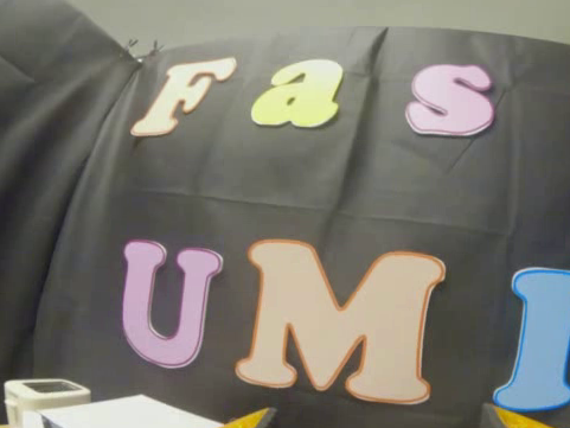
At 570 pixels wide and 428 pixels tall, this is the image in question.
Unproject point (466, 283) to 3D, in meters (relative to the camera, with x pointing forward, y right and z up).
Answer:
(0.611, 0.322, -0.140)

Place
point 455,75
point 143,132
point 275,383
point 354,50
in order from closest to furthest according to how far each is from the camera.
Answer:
point 275,383, point 455,75, point 354,50, point 143,132

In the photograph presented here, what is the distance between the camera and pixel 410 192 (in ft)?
2.316

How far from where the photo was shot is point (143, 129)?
103.2 cm

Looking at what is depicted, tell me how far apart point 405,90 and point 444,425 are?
0.800 metres

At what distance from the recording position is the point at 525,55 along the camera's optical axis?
724 mm

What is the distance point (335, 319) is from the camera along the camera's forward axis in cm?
66.6

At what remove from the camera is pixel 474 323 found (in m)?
0.583

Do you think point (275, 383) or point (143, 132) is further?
point (143, 132)

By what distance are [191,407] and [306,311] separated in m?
0.360

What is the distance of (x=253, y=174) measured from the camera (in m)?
0.831

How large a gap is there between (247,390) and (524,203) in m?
0.690

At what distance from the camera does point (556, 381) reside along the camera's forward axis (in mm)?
494

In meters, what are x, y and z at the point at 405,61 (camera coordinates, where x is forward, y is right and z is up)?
(0.830, 0.271, 0.434)

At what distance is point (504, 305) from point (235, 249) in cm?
54.2

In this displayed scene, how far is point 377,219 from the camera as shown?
708mm

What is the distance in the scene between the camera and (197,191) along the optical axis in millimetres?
867

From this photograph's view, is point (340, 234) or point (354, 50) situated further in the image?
point (354, 50)

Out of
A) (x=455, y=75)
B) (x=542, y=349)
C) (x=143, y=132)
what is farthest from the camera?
(x=143, y=132)

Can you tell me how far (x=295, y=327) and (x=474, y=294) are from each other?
34.1cm

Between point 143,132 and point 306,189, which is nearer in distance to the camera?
point 306,189

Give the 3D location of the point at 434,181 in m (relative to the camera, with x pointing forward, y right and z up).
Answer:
(0.697, 0.287, 0.076)

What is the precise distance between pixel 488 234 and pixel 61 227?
1.106 m
